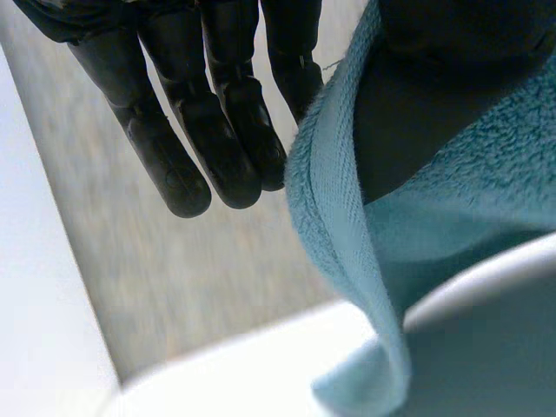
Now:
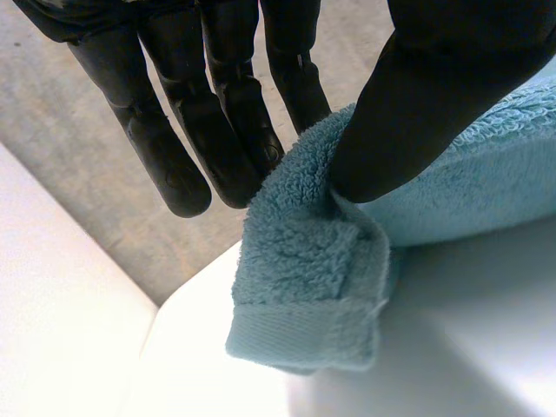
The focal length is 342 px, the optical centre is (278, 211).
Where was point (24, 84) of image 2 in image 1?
[93, 130]
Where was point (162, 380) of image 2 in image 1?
out of view
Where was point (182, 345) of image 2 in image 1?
out of view
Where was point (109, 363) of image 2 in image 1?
out of view
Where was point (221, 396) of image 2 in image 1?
out of view
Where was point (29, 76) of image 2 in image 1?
[102, 125]
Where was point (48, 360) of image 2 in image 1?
out of view
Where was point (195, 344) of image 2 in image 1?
out of view
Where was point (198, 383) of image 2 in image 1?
out of view
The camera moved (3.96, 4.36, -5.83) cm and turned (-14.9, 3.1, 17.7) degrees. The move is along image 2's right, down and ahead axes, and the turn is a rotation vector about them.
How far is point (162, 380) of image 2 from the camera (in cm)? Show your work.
Same point in image 1: out of view, so can't triangulate
Depth by eye ≈ 36.8 cm
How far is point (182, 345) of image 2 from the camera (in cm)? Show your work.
Same point in image 1: out of view, so can't triangulate
Depth by eye ≈ 41.2 cm
